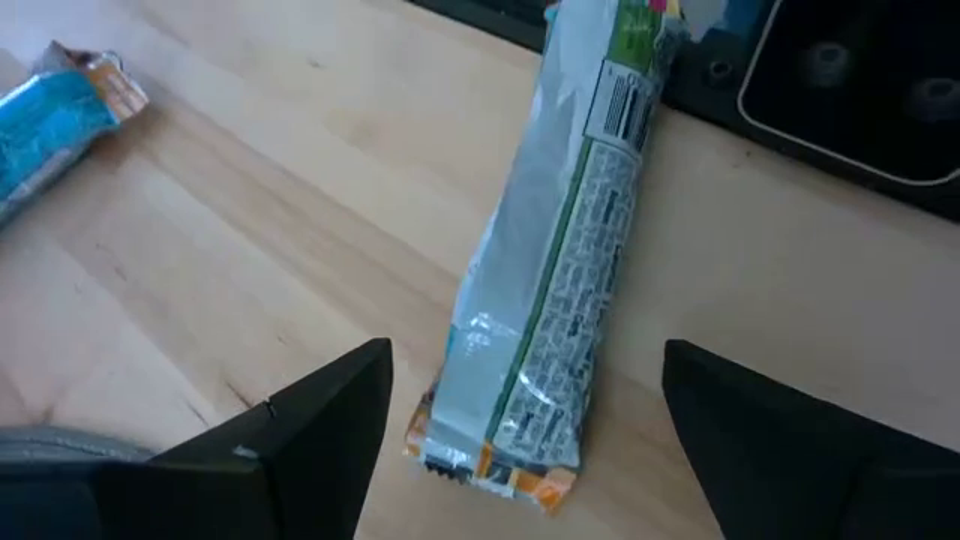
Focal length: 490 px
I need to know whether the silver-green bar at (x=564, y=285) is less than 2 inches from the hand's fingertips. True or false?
true
